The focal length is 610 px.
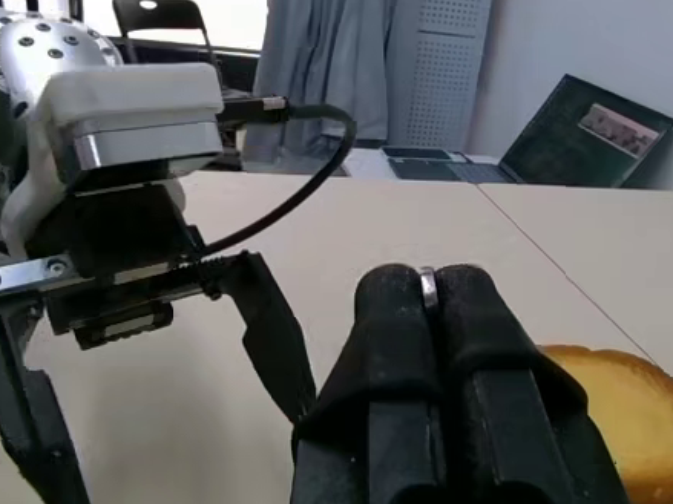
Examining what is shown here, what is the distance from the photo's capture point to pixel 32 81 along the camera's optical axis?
250mm

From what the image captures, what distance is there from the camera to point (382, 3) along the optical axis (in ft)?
4.48

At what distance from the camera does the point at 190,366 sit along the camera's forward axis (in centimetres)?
34.9

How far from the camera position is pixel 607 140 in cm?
100.2

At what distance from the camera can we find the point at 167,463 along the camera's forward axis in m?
0.28

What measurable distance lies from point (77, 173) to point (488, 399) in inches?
5.57

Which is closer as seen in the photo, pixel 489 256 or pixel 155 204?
pixel 155 204

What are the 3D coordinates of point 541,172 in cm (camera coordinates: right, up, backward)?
(39.4, 15.2, -113.5)

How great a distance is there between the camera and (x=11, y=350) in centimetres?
19.4

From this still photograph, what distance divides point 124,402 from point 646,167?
916mm

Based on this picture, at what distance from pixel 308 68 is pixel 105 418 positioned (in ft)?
4.07

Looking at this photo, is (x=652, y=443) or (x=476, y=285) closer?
(x=476, y=285)

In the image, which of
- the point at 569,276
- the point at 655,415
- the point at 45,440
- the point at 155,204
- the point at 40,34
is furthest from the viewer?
the point at 569,276

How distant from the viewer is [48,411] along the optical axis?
0.624ft

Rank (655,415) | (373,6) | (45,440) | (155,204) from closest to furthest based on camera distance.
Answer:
(45,440) → (155,204) → (655,415) → (373,6)

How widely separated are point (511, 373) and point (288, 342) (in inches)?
6.25

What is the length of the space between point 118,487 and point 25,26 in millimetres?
207

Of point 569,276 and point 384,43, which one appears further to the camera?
point 384,43

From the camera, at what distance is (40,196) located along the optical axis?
0.21 m

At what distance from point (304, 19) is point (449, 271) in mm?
1370

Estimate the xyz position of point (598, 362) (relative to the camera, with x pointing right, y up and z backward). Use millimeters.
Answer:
(160, -67, -360)

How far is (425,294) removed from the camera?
9.0 centimetres

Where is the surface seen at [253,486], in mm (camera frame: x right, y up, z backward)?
(-37, -107, -277)
